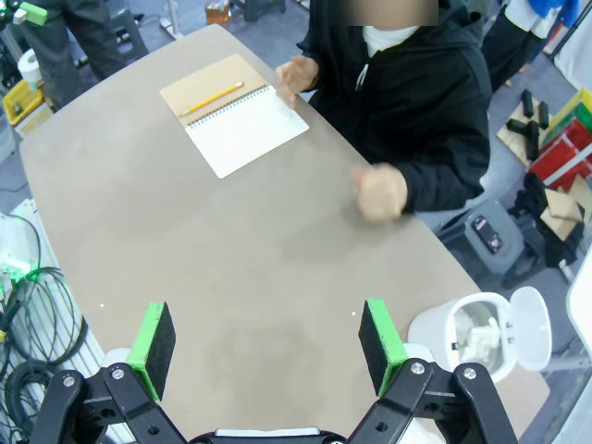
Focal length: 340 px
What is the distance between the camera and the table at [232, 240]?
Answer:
around 558 mm
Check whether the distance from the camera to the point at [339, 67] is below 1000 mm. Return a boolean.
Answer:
true
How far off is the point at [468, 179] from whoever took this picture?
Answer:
around 557 mm
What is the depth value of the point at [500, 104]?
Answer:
around 2000 mm
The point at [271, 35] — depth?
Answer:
around 1939 mm
